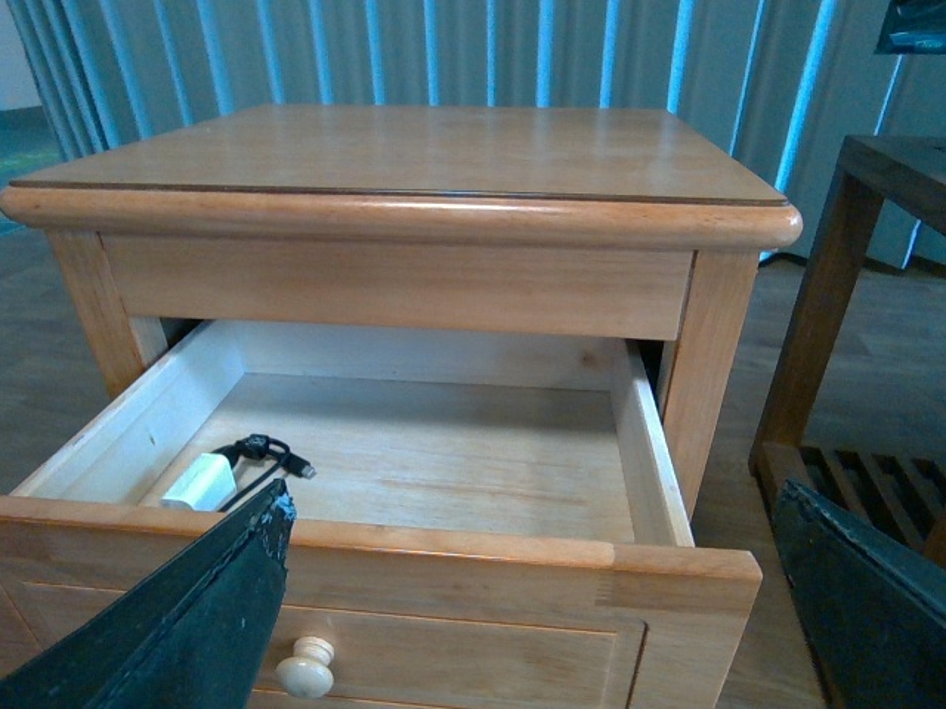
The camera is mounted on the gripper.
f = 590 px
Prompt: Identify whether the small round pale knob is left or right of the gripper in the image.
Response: Left!

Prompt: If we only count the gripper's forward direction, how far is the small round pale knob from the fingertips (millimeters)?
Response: Around 75 millimetres to go.

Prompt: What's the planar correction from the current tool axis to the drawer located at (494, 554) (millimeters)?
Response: Translate 0 millimetres to the left and 111 millimetres down.

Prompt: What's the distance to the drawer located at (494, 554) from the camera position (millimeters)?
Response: It's roughly 231 millimetres from the lens.

